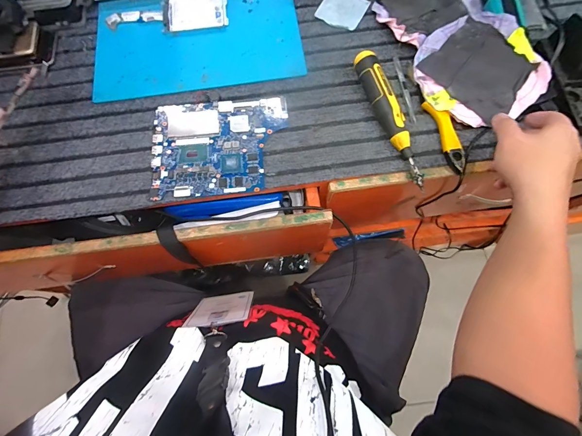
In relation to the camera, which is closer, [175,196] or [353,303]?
[175,196]

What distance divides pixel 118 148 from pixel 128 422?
0.37 metres

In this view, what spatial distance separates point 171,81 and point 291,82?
0.648 feet

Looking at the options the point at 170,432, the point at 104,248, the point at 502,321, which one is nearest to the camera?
the point at 170,432

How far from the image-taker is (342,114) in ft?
1.58

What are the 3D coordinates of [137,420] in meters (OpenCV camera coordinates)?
(-0.134, 0.176, 0.270)

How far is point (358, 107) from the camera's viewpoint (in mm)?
485

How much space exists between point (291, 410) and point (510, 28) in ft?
1.93

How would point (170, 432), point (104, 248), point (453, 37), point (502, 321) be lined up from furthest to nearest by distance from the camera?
point (453, 37)
point (104, 248)
point (502, 321)
point (170, 432)

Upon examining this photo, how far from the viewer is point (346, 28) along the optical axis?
1.752ft

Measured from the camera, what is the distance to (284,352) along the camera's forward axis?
37.1cm

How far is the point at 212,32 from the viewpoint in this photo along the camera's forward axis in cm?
53.7

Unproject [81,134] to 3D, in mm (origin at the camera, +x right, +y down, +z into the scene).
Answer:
(-331, -132, 490)

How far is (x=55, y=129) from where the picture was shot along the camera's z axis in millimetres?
494

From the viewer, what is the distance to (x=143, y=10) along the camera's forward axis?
0.55m

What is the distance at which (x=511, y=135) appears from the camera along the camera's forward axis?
36.5 cm

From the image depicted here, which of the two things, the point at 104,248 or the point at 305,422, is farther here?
the point at 104,248

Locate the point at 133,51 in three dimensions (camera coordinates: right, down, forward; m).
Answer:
(-0.270, -0.286, 0.532)

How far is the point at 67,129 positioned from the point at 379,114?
1.603 ft

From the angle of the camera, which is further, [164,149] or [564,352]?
[164,149]

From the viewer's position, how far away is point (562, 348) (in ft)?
0.95

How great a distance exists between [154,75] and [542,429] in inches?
26.22

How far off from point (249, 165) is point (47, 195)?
30.2cm
